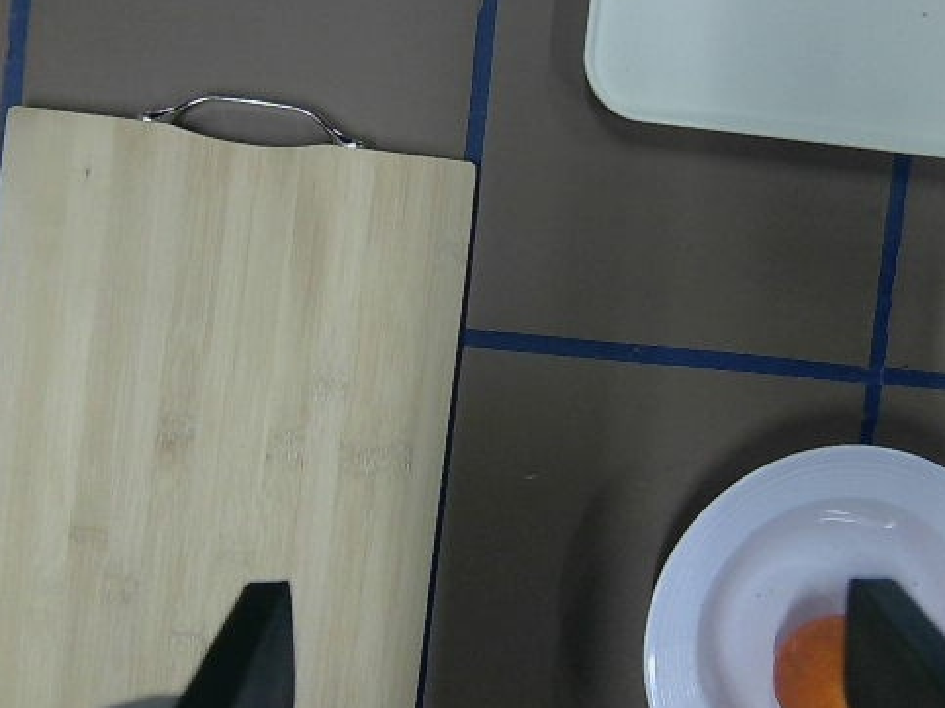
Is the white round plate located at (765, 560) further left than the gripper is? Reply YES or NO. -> NO.
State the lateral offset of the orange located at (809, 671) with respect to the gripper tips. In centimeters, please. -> Right 15.0 cm.
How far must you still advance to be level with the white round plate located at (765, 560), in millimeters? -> ~338 mm.
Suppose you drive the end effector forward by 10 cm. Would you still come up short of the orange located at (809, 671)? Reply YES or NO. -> YES.
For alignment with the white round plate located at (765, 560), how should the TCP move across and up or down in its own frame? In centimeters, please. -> Right 14.0 cm, down 13.9 cm.
